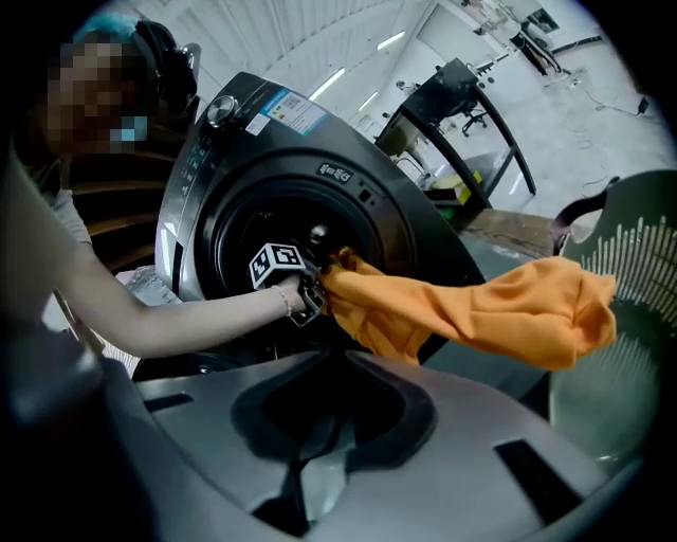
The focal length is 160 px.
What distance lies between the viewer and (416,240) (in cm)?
29.6

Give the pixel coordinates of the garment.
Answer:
(477, 311)

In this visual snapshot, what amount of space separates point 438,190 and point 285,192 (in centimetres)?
76.8

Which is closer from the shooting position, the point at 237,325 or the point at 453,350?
the point at 237,325

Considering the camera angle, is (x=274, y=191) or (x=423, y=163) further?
(x=423, y=163)

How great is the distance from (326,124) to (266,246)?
240 millimetres

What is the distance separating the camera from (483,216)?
1.726ft

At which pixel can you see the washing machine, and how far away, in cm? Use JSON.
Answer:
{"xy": [276, 170], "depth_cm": 24.0}

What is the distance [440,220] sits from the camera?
287 millimetres

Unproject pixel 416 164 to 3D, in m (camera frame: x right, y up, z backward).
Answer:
(0.495, 0.713, -0.876)

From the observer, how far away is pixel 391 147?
777 mm

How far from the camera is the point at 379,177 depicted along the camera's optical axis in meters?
0.249

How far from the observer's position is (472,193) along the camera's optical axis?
1.779 feet

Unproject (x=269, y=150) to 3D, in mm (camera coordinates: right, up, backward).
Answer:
(-121, 205, -217)

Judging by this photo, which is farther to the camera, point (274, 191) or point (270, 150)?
point (274, 191)

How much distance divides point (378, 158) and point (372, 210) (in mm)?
93

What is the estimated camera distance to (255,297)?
0.819 ft

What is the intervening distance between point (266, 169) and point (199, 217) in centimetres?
17.1

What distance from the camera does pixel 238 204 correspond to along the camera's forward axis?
262mm
